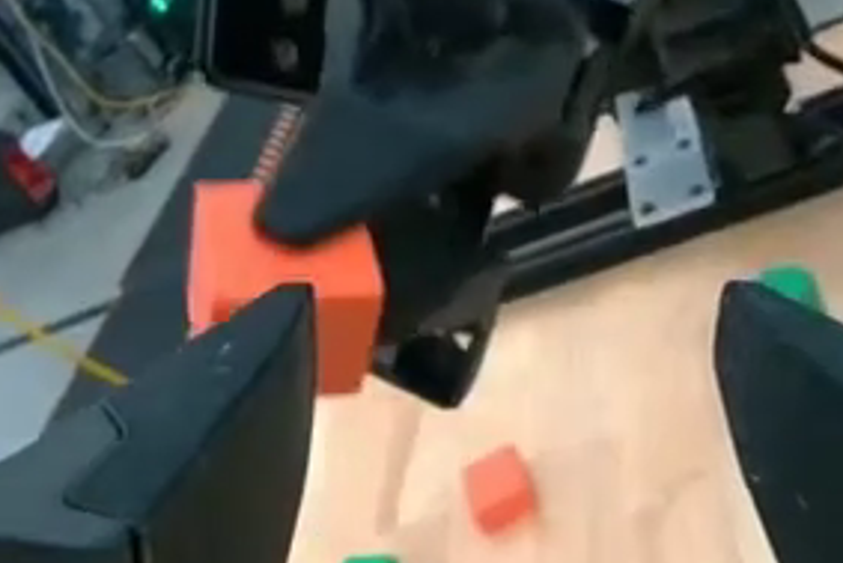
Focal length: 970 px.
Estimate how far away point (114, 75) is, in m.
4.87
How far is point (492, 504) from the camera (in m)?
0.47
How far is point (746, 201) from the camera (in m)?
0.57
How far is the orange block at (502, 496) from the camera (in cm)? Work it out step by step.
Real size ≈ 3.7 cm
Opposite edges: (483, 457), (516, 524)
Apparent size = sqrt((516 - 483)^2 + (524 - 457)^2) = 75 px
Distance from the camera = focal length * real size / apparent size = 970 * 3.7 / 75 = 47.9 cm
